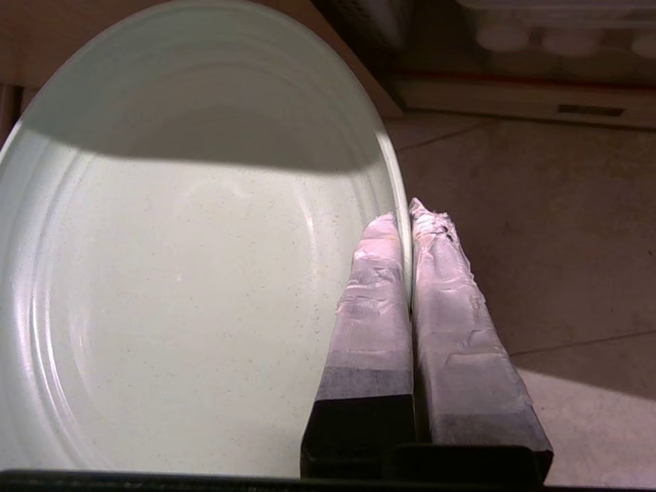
depth of point (595, 100)
Answer: about 48 centimetres
distance from camera to the mint-green dish at pixel (169, 273)?
Answer: about 19 centimetres
If you measured from the camera, would point (618, 74) or point (329, 202) be closer?
Answer: point (329, 202)
What's the camera's distance to point (295, 349)?
Answer: about 16 centimetres
Point (191, 113) is how far from the camera?
Answer: about 19 centimetres
Quick check: how far is the mint-green dish at pixel (169, 273) from point (59, 294)?
Answer: about 5 centimetres
